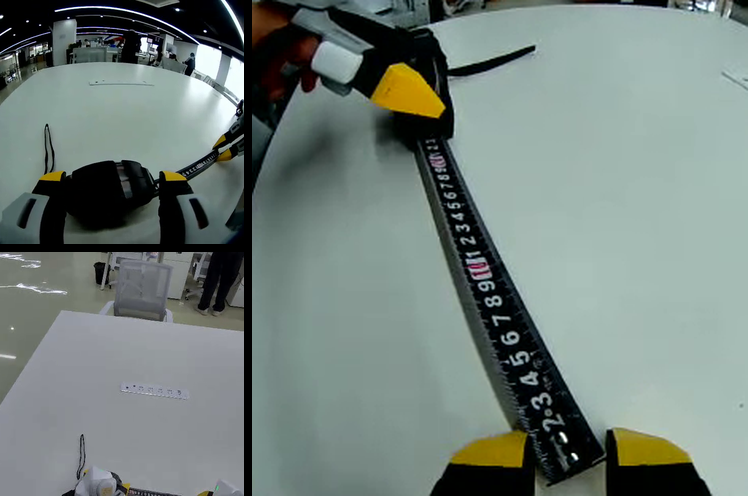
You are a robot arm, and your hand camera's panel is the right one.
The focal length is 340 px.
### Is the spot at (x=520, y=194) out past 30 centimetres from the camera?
No

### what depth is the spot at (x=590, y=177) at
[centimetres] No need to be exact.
21 centimetres

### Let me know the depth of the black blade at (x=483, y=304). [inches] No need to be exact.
6 inches

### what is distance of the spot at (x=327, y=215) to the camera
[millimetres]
219 millimetres

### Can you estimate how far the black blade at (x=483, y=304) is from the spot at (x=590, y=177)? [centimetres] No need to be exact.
12 centimetres

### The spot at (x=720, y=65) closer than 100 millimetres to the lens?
No

